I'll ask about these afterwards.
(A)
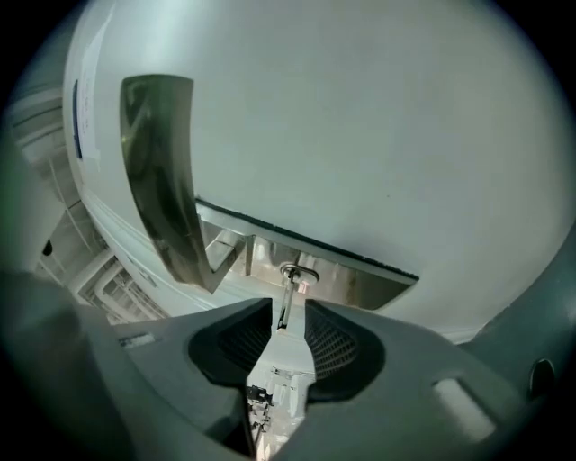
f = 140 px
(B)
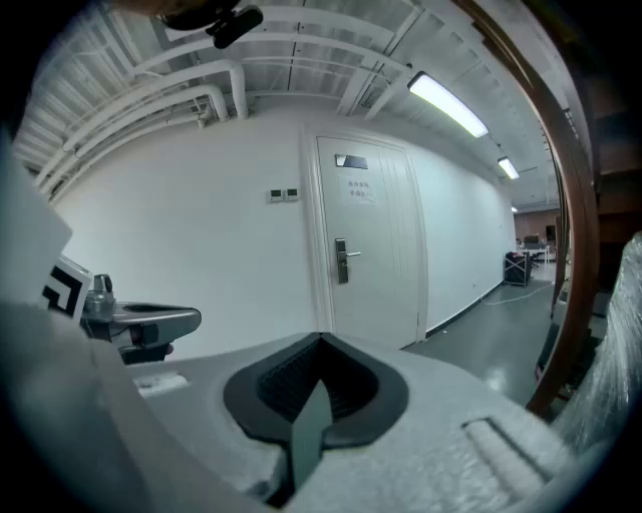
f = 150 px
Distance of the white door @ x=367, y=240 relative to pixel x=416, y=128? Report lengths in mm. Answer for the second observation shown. 1600 millimetres
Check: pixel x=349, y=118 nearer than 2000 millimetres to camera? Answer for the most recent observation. yes
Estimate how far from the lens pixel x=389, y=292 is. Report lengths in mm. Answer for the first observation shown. 124 millimetres
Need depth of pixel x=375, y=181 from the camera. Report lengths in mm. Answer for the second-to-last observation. 65 millimetres
